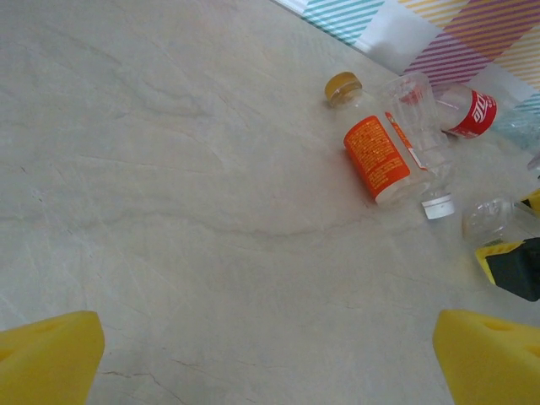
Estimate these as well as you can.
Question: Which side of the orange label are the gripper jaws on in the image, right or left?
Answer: left

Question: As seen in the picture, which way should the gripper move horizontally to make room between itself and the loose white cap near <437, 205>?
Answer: left

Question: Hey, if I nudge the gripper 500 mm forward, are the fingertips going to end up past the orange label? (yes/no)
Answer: Yes.

